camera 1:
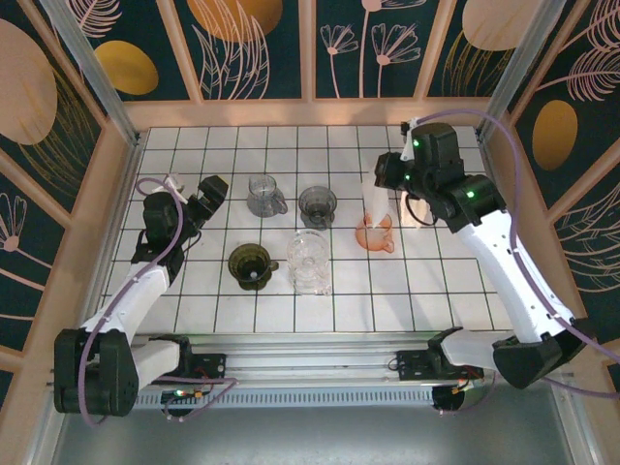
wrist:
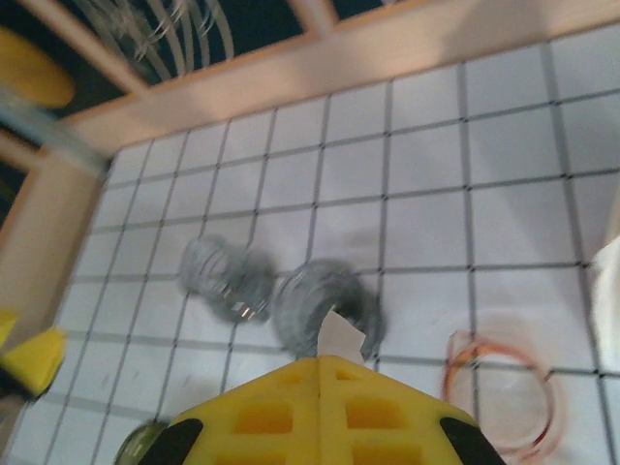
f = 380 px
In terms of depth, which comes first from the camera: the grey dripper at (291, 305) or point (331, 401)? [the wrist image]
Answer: point (331, 401)
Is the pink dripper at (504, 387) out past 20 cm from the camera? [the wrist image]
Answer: yep
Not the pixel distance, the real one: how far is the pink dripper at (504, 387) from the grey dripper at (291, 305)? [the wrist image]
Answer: 22.0 cm
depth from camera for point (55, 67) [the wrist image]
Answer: 63.1 cm
